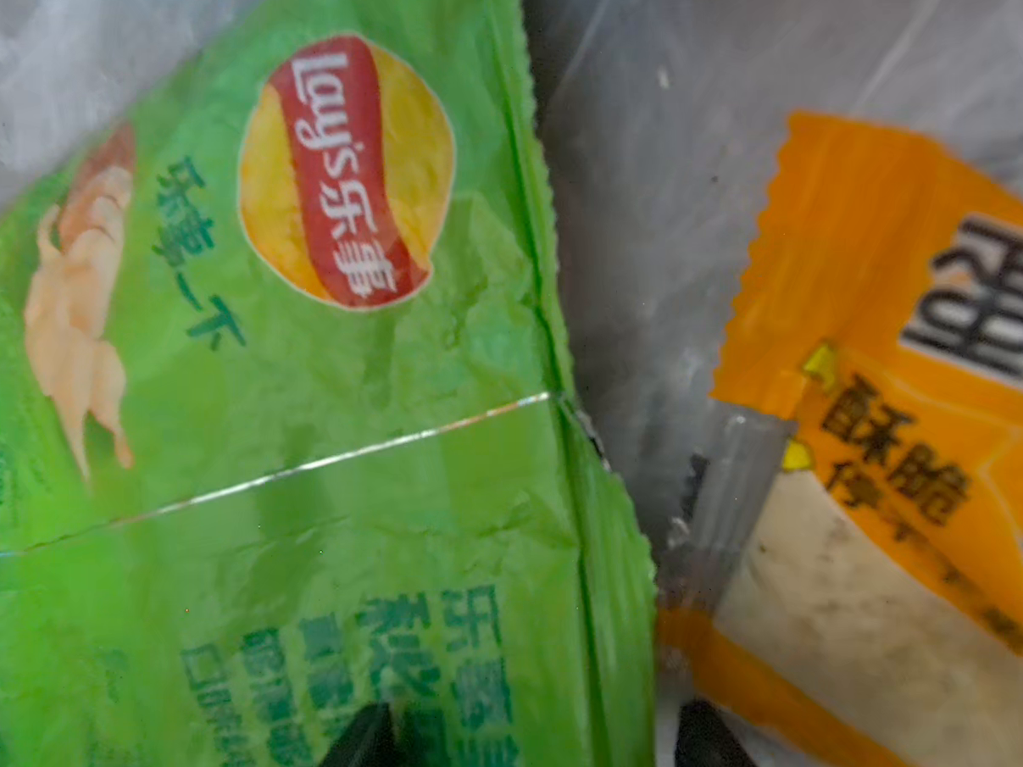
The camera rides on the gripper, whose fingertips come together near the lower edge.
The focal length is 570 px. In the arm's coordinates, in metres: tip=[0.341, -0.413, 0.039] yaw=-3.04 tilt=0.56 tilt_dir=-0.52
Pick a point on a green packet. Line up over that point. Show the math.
Green packet: pixel (220, 490)
Going straight down, the gripper lands at: (532, 741)
Error right in the picture ≈ -0.056 m
Error up in the picture ≈ 0.036 m
Picture right, in the arm's axes = (cos(yaw), sin(yaw)) = (cos(-3.04), sin(-3.04)) = (-0.995, -0.101)
Picture up, in the arm's axes = (-sin(yaw), cos(yaw)) = (0.101, -0.995)
Move = error right × picture right + error up × picture up = -0.056 × (-0.995, -0.101) + 0.036 × (0.101, -0.995) = (0.059, -0.030) m
Goal = tip + move = (0.341, -0.413) + (0.059, -0.030) = (0.400, -0.443) m
Distance to move = √(0.059² + (-0.030)²) = 0.066 m
Lined up before moving (within 0.02 m)? 0.066 ≥ 0.02, so no
